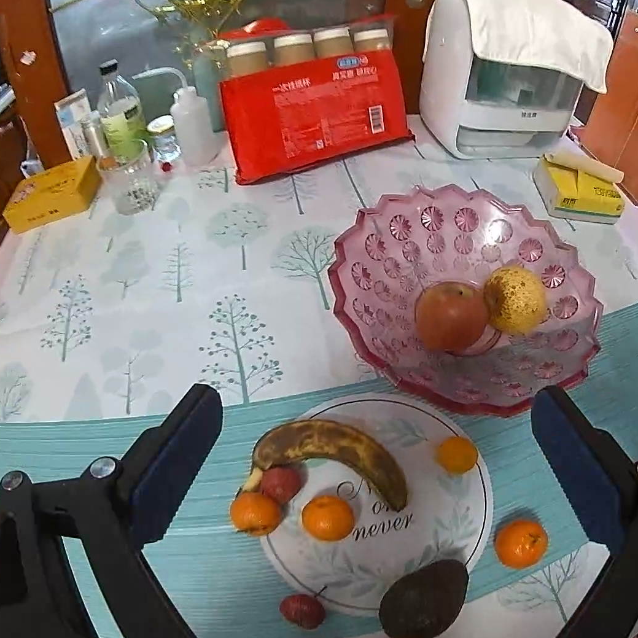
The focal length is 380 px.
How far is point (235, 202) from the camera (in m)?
0.50
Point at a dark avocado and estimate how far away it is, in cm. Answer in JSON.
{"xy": [424, 599], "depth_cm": 19.4}
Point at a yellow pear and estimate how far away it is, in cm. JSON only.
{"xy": [515, 297], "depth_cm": 34.7}
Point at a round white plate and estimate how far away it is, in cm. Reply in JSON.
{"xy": [455, 517], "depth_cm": 27.5}
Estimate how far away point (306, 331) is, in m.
0.38
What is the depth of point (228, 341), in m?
0.37
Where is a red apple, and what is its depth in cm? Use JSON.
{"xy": [451, 315], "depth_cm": 34.0}
